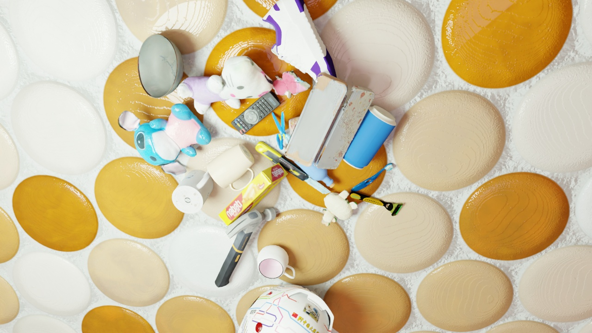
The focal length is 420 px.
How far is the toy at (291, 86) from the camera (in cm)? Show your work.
Opposite edges: (276, 94), (305, 81)
Actual span across the line of sight ≈ 7.4 cm
Span in the image = √((305 - 276)² + (94 - 81)²) = 32 px
Depth = focal length × actual span / span in the image = 420 × 7.4 / 32 = 97.1 cm
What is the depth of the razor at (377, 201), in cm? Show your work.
Opposite edges: (349, 195), (401, 208)
Actual span across the line of sight ≈ 14.3 cm
Span in the image = √((401 - 349)² + (208 - 195)²) = 54 px
Depth = focal length × actual span / span in the image = 420 × 14.3 / 54 = 111.2 cm
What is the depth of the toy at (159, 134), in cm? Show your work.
Opposite edges: (126, 111), (184, 173)
Actual span across the line of sight ≈ 21.6 cm
Span in the image = √((184 - 126)² + (173 - 111)²) = 85 px
Depth = focal length × actual span / span in the image = 420 × 21.6 / 85 = 106.7 cm
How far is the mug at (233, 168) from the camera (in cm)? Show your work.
Opposite edges: (212, 179), (249, 151)
Actual span across the line of sight ≈ 12.0 cm
Span in the image = √((249 - 212)² + (179 - 151)²) = 46 px
Depth = focal length × actual span / span in the image = 420 × 12.0 / 46 = 109.6 cm
